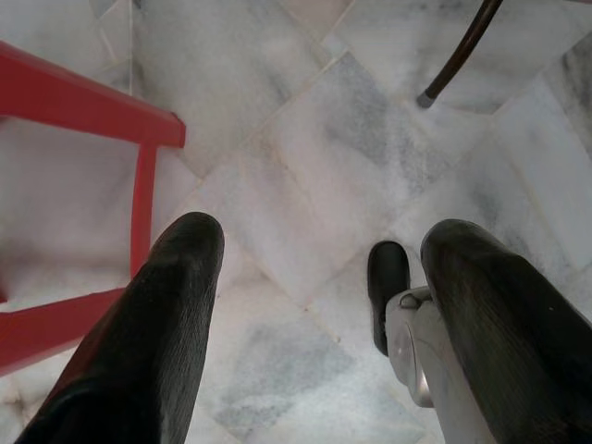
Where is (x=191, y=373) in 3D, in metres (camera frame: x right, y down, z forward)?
(-0.021, 0.029, 0.073)

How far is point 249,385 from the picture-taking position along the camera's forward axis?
64.8 cm

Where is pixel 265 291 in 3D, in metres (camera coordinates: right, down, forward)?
(-0.059, 0.116, 0.644)

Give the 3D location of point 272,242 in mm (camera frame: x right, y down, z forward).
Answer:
(-48, 31, 642)

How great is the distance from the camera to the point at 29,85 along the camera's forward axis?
32.3 centimetres

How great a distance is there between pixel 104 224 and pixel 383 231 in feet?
1.580

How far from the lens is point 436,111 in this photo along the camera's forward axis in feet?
2.066

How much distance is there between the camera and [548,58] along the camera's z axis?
2.059ft

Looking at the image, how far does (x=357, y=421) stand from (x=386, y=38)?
65.9cm

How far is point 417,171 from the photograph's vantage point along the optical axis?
0.635 m

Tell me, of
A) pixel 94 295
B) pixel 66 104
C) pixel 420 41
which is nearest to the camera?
pixel 66 104

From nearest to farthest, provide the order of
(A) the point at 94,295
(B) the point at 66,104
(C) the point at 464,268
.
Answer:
(C) the point at 464,268 < (B) the point at 66,104 < (A) the point at 94,295

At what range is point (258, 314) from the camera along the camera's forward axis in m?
0.644

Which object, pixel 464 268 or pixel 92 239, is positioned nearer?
pixel 464 268

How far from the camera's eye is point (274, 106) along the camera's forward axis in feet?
2.078

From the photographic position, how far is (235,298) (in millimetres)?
644

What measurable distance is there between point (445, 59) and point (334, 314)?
1.555ft

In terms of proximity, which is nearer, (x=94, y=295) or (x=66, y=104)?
(x=66, y=104)

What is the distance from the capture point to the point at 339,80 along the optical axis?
629 mm

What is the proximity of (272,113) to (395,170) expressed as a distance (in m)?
0.232

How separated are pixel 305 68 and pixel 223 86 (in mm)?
143

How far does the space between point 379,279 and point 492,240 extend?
538mm
